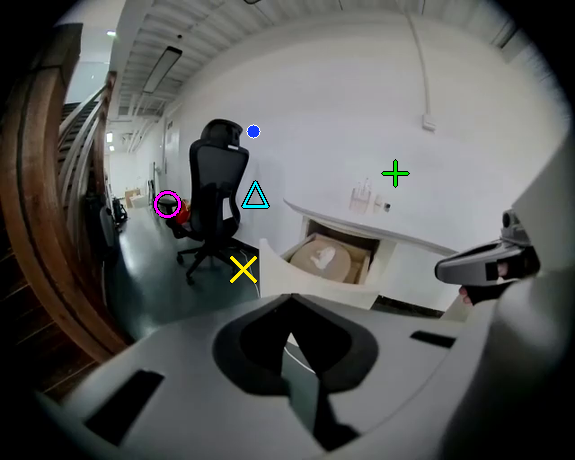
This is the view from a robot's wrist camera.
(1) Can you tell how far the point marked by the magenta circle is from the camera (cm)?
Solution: approximately 73.9 cm
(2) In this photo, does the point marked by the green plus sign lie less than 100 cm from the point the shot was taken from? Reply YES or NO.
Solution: YES
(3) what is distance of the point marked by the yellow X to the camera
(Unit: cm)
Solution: approximately 117.5 cm
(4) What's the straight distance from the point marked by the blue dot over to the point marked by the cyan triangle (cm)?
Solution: approximately 56.6 cm
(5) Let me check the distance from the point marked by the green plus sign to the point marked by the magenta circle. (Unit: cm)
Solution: approximately 148.7 cm
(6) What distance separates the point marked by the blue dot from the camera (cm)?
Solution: approximately 101.3 cm
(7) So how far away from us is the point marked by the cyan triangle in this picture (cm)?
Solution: approximately 118.1 cm
